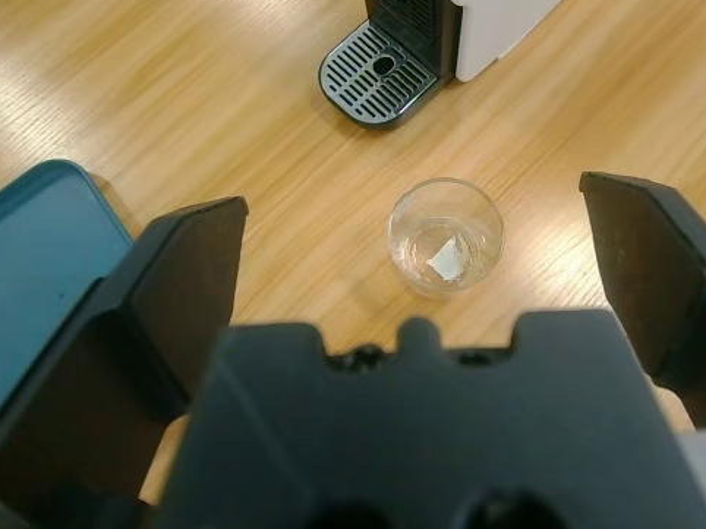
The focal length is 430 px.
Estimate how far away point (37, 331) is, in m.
0.335
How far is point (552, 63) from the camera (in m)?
0.387
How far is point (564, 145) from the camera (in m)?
0.367
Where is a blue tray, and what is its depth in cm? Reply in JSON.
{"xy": [15, 265], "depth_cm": 34.8}
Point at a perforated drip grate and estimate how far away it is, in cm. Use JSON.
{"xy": [369, 75], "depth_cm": 35.8}
